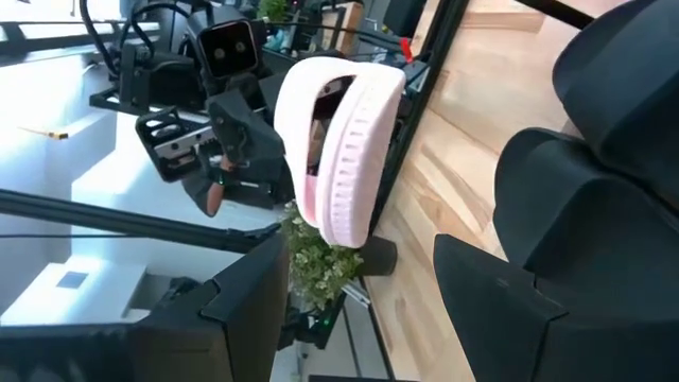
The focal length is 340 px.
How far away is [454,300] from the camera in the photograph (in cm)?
9.3

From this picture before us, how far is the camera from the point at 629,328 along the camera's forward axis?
0.151 ft

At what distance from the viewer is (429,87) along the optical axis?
2.035ft

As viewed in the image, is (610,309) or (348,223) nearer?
(348,223)

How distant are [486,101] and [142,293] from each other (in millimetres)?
4589

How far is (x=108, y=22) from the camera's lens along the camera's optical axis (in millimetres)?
2889

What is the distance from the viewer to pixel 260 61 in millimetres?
298

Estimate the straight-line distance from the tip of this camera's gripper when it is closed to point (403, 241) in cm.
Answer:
51.6

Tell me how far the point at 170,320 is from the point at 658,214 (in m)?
0.243

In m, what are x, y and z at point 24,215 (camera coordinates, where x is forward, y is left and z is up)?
(0.620, 0.567, -0.048)

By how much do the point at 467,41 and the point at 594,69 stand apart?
369 millimetres

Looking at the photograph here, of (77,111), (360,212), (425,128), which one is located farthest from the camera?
(77,111)

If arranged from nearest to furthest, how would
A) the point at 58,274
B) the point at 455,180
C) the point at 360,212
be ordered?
the point at 360,212 → the point at 455,180 → the point at 58,274

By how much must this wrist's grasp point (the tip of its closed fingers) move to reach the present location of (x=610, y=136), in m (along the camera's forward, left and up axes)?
(0.080, -0.141, 0.048)

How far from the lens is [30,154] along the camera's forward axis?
3.113 meters

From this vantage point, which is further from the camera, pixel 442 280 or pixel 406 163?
pixel 406 163

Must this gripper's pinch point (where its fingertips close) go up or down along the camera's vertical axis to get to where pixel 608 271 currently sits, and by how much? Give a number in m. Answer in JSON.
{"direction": "down", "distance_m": 0.031}

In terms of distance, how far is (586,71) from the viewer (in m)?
0.222

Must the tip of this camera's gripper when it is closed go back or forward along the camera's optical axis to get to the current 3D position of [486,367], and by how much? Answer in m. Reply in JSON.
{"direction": "back", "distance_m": 0.030}

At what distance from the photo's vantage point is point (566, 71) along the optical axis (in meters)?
0.260

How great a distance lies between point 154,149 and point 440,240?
241mm

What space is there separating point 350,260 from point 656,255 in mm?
392

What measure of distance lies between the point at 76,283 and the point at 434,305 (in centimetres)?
464.7

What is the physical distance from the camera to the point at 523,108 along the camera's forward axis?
1.307 feet

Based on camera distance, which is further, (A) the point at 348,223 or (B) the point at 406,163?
(B) the point at 406,163

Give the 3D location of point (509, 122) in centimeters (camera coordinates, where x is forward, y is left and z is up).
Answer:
(41.7, -21.0, 8.1)

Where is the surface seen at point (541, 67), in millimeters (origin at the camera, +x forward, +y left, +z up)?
(385, -230, 138)
